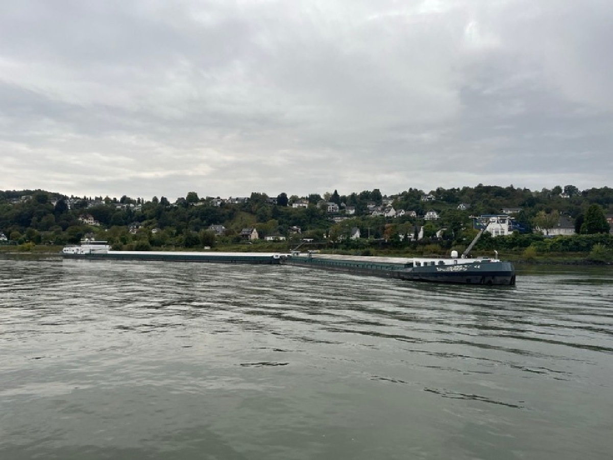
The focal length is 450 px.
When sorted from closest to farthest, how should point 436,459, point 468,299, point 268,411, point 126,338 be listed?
point 436,459 → point 268,411 → point 126,338 → point 468,299

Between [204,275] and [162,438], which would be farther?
[204,275]

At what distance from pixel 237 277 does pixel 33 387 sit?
44634 mm

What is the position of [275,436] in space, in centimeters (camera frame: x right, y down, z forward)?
(-73, 493, 1080)

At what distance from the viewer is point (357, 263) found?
237 feet

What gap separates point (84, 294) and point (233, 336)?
22.7 metres

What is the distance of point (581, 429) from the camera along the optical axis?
11547 mm

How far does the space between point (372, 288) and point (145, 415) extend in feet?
117

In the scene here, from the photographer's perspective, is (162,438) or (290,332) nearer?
(162,438)

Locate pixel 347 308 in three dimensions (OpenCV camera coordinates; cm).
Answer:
(282, 541, 3123)

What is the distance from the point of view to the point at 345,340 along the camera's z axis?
2091 cm

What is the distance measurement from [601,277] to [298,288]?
131 feet

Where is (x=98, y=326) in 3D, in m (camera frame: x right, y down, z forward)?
(-10.84, 5.05, 23.59)

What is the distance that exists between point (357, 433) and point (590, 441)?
5.56 metres

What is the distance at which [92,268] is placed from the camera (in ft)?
246

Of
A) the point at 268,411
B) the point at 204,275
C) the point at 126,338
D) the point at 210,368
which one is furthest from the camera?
the point at 204,275

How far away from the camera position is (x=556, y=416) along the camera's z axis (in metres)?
12.3

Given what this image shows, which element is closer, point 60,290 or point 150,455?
point 150,455

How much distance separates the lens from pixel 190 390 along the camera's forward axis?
14016 millimetres

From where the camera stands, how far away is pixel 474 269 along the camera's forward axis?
4819 cm

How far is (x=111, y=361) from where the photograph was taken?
56.3 ft

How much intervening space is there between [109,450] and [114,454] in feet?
0.78

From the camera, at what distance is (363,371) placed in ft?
52.5
